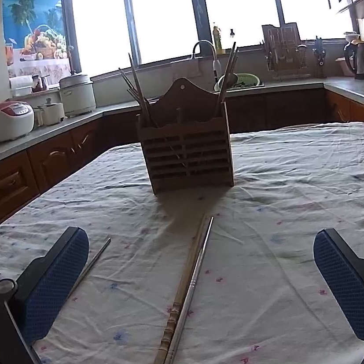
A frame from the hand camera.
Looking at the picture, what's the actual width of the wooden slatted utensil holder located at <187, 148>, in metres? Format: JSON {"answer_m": 0.148}
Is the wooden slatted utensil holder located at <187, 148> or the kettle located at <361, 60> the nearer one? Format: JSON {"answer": "wooden slatted utensil holder"}
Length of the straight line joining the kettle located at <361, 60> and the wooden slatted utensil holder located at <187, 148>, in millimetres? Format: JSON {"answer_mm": 1439}
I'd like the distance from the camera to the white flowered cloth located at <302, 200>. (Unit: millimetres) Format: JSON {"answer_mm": 356}
